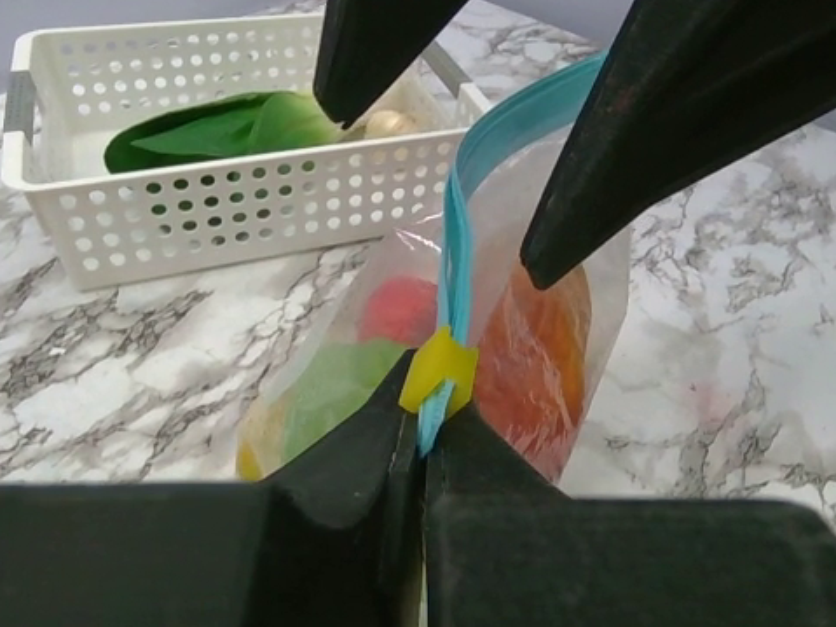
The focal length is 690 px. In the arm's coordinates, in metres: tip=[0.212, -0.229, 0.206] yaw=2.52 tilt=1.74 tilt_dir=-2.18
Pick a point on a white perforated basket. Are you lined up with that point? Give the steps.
White perforated basket: pixel (143, 224)
Going straight down, the gripper lands at: (427, 379)
Error right in the picture ≈ -0.166 m
Error up in the picture ≈ 0.230 m
Picture right, in the arm's axes = (cos(yaw), sin(yaw)) = (cos(2.52), sin(2.52)) = (-0.813, 0.582)
Picture up, in the arm's axes = (-sin(yaw), cos(yaw)) = (-0.582, -0.813)
Move = error right × picture right + error up × picture up = -0.166 × (-0.813, 0.582) + 0.230 × (-0.582, -0.813) = (0.001, -0.284) m
Goal = tip + move = (0.212, -0.229) + (0.001, -0.284) = (0.213, -0.513) m
Distance to move = √(0.001² + (-0.284)²) = 0.284 m
Lined up (within 0.02 m)? 0.284 ≥ 0.02, so no
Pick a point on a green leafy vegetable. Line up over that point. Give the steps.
Green leafy vegetable: pixel (255, 123)
Going straight down, the gripper lands at: (427, 379)
Error right in the picture ≈ -0.114 m
Error up in the picture ≈ 0.303 m
Picture right, in the arm's axes = (cos(yaw), sin(yaw)) = (cos(2.52), sin(2.52)) = (-0.813, 0.582)
Picture up, in the arm's axes = (-sin(yaw), cos(yaw)) = (-0.582, -0.813)
Move = error right × picture right + error up × picture up = -0.114 × (-0.813, 0.582) + 0.303 × (-0.582, -0.813) = (-0.084, -0.313) m
Goal = tip + move = (0.212, -0.229) + (-0.084, -0.313) = (0.128, -0.542) m
Distance to move = √((-0.084)² + (-0.313)²) = 0.324 m
Lined up already (within 0.02 m)? 0.324 ≥ 0.02, so no
